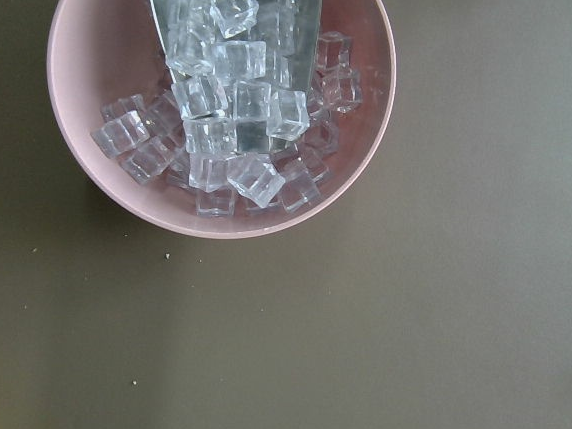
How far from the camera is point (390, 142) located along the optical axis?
36.8cm

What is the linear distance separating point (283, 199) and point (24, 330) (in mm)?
227

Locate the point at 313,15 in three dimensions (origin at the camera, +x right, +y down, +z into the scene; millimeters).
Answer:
(16, -115, 264)

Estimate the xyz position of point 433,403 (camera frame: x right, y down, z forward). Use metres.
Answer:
(0.118, 0.151, 0.371)

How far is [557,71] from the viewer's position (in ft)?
1.239

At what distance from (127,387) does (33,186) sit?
0.168m

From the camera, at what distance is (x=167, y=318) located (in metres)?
0.358

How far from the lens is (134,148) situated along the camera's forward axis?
299 mm

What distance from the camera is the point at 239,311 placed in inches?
14.24

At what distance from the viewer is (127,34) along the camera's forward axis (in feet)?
1.032

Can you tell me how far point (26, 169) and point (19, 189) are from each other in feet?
0.052

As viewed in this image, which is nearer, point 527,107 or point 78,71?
point 78,71

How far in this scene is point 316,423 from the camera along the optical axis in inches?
14.39

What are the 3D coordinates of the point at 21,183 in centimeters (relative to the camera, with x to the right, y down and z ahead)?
(-20.0, -2.3, 35.1)

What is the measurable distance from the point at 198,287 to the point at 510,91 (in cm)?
29.7

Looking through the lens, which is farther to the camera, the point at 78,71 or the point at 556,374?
the point at 556,374

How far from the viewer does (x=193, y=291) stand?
0.359m

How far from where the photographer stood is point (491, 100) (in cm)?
37.4

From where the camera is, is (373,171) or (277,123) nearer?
(277,123)

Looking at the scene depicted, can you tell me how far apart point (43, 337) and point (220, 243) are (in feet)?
0.490

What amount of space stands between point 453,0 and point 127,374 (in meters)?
0.393
